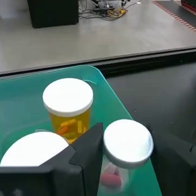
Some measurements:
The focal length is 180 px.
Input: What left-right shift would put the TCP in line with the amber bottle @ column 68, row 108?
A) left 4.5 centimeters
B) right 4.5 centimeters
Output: A
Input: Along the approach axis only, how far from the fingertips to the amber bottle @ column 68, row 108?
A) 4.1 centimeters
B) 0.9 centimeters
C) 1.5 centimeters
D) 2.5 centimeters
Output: A
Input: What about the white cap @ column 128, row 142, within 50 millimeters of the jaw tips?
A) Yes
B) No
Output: A
